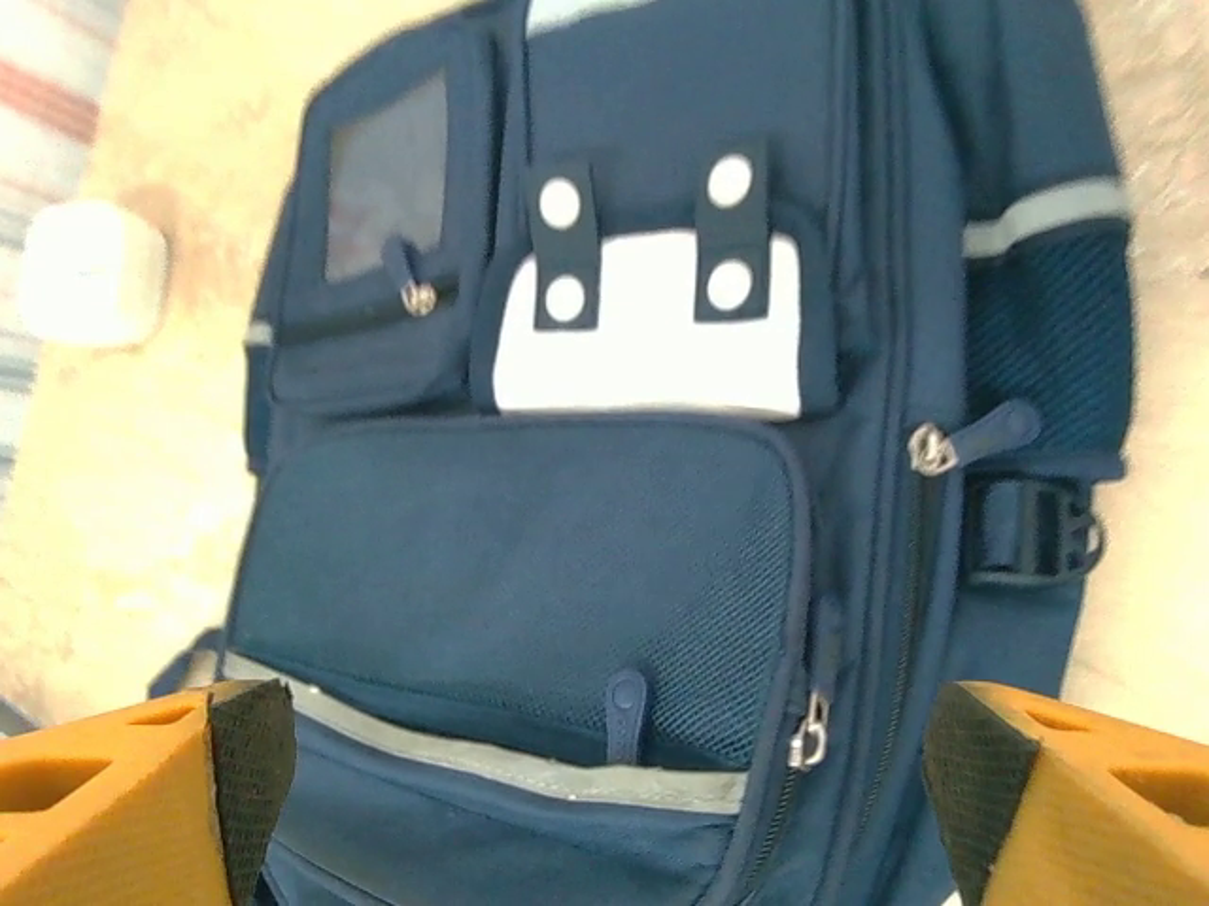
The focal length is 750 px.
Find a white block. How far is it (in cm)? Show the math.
Position in the image: (87, 276)
Edge pixels: (84, 346), (103, 200)
Size in pixels = sqrt((103 - 84)^2 + (346 - 200)^2) = 147 px
Actual size ≈ 9.8 cm
Distance = focal length * actual size / size in pixels = 750 * 9.8 / 147 = 50.0 cm
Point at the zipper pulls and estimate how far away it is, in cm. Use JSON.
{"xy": [811, 727], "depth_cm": 18.1}
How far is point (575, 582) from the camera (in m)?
0.229
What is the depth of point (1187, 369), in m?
0.241
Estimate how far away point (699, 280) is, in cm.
24.0
